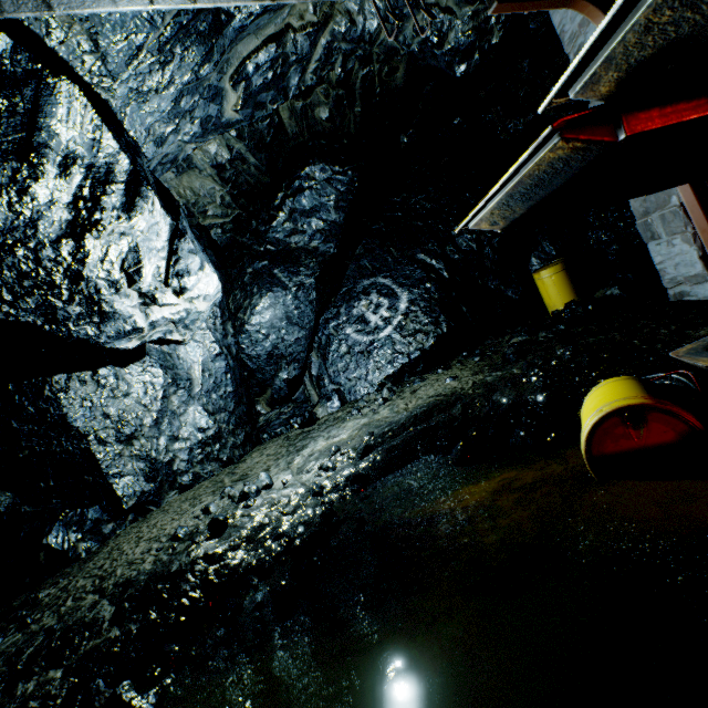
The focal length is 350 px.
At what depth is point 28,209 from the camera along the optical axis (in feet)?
9.00

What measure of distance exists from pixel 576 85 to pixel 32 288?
4186 mm

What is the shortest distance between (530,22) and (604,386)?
6.86 m

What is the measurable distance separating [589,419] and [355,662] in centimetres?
249

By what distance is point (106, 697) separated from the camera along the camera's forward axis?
2861mm

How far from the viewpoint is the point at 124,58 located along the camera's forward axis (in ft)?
12.0

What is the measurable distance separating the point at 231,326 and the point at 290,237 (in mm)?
2849

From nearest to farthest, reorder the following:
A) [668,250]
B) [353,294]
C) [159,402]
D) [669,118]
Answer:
[669,118]
[668,250]
[159,402]
[353,294]

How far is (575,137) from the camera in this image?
1872 mm

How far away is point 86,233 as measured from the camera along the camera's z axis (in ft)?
10.7

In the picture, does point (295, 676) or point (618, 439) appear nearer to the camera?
point (295, 676)

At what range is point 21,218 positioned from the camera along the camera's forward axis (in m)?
2.74

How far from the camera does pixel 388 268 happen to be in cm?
952

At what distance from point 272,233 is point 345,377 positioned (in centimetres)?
424

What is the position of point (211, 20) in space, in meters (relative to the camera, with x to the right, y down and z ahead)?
(-1.62, -3.81, 4.04)

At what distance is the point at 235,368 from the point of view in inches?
332

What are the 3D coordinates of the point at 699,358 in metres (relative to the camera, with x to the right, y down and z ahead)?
(3.07, 0.04, 3.15)

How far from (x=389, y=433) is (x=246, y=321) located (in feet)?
16.1

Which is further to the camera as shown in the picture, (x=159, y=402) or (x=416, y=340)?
(x=416, y=340)

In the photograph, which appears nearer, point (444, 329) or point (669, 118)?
point (669, 118)

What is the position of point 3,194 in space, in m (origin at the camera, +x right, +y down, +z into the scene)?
(-2.51, -1.14, 2.54)

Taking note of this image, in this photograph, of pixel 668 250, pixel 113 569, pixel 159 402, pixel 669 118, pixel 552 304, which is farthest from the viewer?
pixel 552 304

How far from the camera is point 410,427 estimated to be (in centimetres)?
563
